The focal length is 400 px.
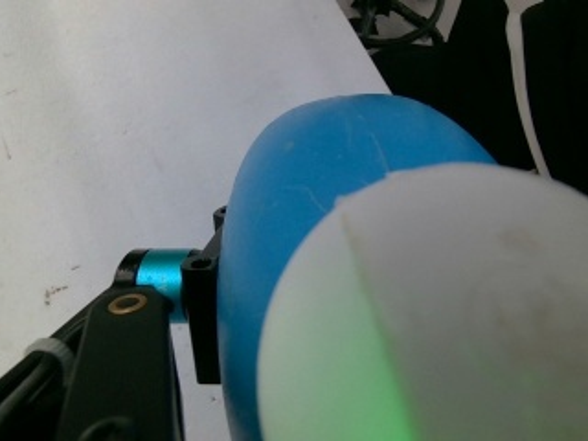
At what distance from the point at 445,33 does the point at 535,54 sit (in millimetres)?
627

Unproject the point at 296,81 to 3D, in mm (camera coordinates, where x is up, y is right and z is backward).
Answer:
(92, 2, -267)

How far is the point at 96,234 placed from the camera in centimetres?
25.0

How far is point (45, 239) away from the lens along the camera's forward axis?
0.251 m

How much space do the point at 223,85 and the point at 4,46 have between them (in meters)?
0.147

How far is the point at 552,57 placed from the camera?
296mm

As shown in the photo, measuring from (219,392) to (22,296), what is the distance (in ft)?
0.416

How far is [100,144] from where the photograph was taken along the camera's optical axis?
0.263 meters

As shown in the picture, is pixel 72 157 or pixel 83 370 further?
pixel 72 157

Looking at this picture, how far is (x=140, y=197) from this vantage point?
25.4cm

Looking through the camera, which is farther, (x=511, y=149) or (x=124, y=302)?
(x=511, y=149)

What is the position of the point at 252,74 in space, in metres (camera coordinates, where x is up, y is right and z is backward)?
(0.097, -0.027, -0.269)

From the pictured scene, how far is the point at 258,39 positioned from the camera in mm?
275

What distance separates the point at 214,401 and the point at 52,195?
0.517 ft

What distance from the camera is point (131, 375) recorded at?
68 millimetres

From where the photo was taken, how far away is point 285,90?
26.5cm

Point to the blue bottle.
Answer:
[309, 184]

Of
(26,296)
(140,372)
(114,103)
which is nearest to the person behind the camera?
(140,372)
